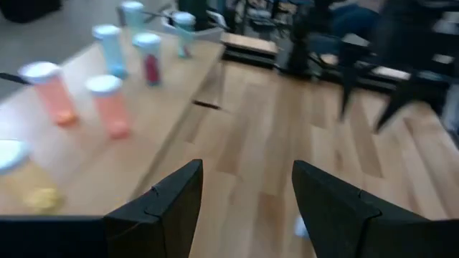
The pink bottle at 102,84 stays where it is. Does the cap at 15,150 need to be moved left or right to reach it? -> right
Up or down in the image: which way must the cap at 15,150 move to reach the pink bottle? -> up
